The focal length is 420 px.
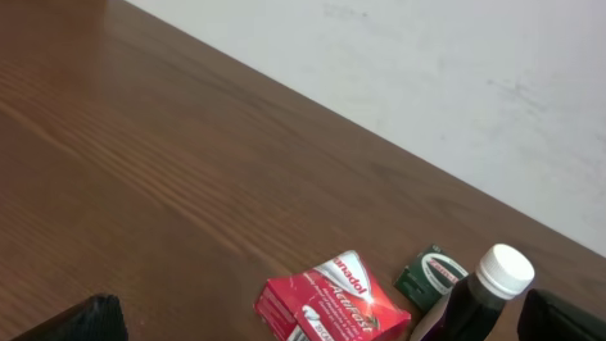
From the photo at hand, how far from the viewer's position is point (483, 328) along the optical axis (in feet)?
0.88

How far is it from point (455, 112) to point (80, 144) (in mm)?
460

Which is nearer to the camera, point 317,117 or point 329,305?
point 329,305

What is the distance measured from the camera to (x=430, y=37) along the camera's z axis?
0.55 meters

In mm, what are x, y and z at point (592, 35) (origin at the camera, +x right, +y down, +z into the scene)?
(341, -160, 477)

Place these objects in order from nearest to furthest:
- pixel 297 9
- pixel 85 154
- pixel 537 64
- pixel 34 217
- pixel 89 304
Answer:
pixel 89 304, pixel 34 217, pixel 85 154, pixel 537 64, pixel 297 9

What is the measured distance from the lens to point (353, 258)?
32.2 cm

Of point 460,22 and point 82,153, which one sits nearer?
point 82,153

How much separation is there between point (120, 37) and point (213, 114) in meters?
0.21

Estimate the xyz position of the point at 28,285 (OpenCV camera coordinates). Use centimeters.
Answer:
(-16.5, 6.9, 25.3)

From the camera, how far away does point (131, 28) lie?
2.046 feet

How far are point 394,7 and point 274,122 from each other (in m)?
0.22

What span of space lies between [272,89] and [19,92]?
0.33m

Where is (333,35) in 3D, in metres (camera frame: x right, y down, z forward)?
(0.044, -0.195, 0.598)

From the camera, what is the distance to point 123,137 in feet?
1.32

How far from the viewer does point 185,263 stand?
30.9 centimetres

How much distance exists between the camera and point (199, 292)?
0.29m

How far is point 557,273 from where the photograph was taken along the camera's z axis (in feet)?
1.62

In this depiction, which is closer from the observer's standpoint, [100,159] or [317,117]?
[100,159]

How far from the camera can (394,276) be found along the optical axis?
38.2 centimetres

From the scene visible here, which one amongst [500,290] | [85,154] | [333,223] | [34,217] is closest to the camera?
[500,290]

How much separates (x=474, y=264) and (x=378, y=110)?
0.875 feet

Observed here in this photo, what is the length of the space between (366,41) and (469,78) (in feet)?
0.49
